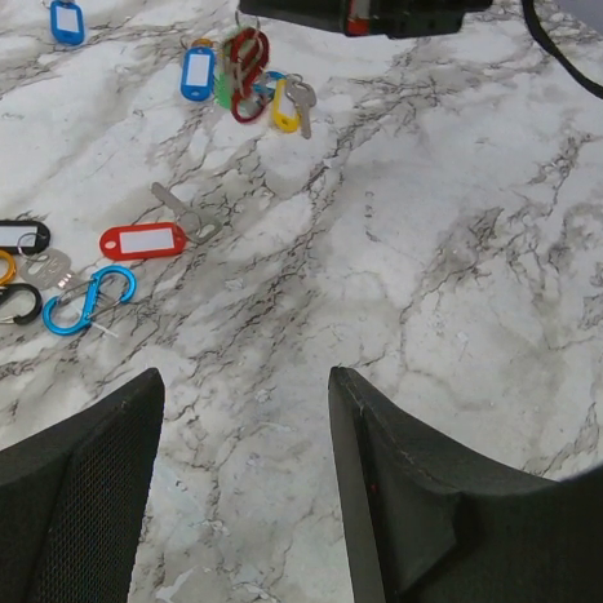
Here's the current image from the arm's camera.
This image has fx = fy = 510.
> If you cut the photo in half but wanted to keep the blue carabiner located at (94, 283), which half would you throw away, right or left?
right
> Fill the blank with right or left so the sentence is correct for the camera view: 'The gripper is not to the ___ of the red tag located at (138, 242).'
left
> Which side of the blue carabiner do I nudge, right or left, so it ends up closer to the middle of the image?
left
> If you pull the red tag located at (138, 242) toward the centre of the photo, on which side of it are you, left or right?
right
